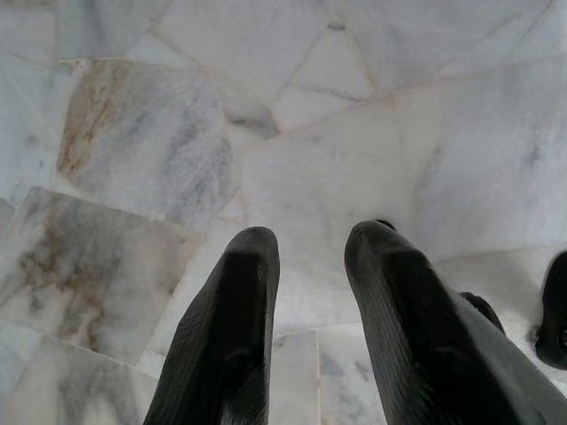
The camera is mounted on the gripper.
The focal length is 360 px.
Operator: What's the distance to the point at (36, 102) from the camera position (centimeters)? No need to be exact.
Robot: Approximately 87 centimeters.
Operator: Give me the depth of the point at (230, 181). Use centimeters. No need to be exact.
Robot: I'd estimate 75 centimeters.
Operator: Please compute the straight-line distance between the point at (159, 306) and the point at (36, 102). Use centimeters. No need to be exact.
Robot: Around 58 centimeters, point to point.
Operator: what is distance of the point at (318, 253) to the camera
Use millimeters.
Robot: 712 millimeters or so.
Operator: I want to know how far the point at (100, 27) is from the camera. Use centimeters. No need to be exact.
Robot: The point at (100, 27) sits about 85 centimeters away.
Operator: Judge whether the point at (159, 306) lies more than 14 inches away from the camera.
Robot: Yes.
